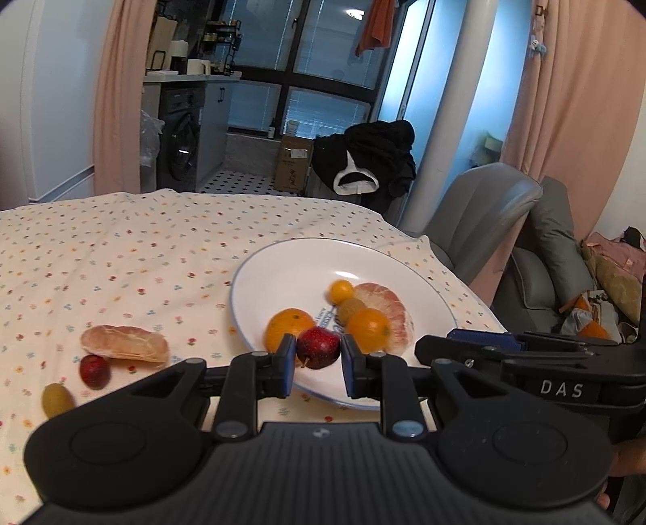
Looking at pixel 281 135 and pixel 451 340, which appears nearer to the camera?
pixel 451 340

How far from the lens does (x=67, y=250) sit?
0.266 metres

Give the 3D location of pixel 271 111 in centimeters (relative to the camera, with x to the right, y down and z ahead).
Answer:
(-43.8, -144.5, 245.1)

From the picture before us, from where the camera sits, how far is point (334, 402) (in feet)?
0.571

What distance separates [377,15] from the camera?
55.35 inches

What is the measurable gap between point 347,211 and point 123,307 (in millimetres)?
394

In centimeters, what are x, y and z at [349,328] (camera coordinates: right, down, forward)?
(2.4, 4.8, 24.1)

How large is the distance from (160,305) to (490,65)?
4.540 ft

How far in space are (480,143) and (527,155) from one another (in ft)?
0.855

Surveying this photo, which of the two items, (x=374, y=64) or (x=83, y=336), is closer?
(x=83, y=336)

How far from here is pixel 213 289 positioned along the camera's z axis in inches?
10.86

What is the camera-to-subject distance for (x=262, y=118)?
2489 millimetres

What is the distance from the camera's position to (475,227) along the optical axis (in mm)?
1006

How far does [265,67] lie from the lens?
2.221 m

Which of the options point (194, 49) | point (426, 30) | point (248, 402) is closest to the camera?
point (248, 402)

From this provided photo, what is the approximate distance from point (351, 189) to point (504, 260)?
735mm

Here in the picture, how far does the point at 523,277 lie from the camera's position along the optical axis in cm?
108.7

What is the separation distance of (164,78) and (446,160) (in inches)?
54.61

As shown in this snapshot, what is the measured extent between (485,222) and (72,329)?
1.119m

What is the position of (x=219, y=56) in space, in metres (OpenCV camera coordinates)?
(-0.886, -1.884, 2.048)

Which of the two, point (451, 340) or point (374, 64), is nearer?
point (451, 340)

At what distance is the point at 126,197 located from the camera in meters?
0.392

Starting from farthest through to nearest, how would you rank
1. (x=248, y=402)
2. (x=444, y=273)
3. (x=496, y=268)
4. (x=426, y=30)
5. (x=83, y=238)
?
1. (x=426, y=30)
2. (x=496, y=268)
3. (x=444, y=273)
4. (x=83, y=238)
5. (x=248, y=402)
